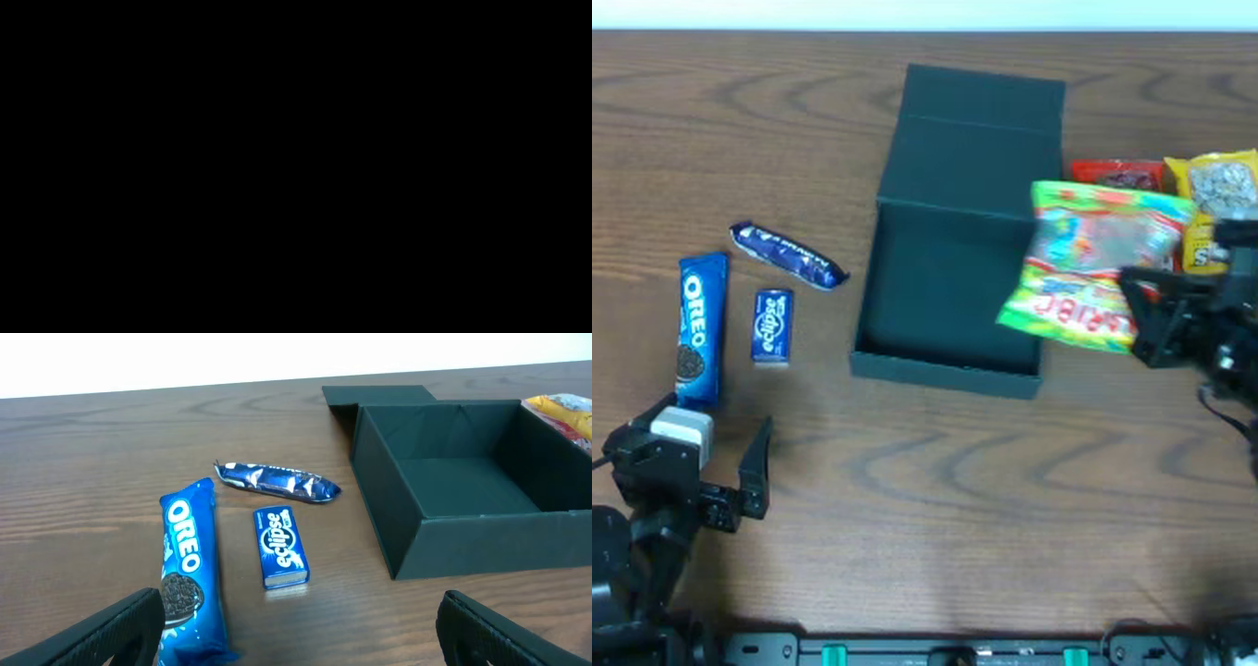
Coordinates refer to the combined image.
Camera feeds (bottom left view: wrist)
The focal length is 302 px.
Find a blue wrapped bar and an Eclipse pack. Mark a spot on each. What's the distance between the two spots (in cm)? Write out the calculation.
Blue wrapped bar: at (278, 482), depth ≈ 32.7 cm
Eclipse pack: at (283, 545), depth ≈ 26.3 cm
Offset in the image plane ≈ 6.0 cm
Depth offset = 32.7 - 26.3 = 6.4 cm
Straight-line distance = √(offset in the image plane² + depth offset²) = √(6.0² + 6.4²) = 8.8 cm
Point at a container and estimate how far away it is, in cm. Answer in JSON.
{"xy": [462, 490], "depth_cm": 35.5}
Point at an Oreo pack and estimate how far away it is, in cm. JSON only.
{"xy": [190, 568], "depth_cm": 22.3}
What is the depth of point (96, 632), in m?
0.066
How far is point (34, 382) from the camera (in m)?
0.510
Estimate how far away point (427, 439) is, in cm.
36.9
